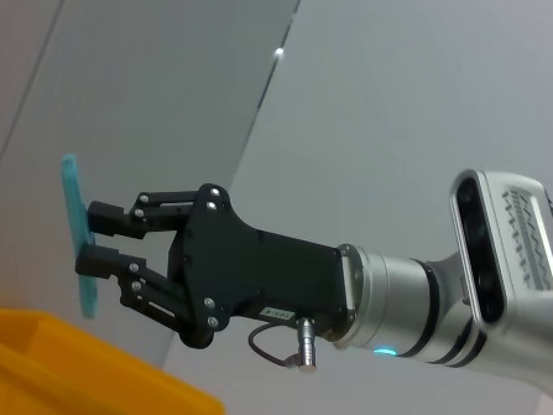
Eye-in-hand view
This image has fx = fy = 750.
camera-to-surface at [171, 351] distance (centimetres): 91.6
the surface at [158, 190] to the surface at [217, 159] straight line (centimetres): 12.1
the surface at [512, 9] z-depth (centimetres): 86.3
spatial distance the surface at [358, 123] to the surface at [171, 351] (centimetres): 35.5
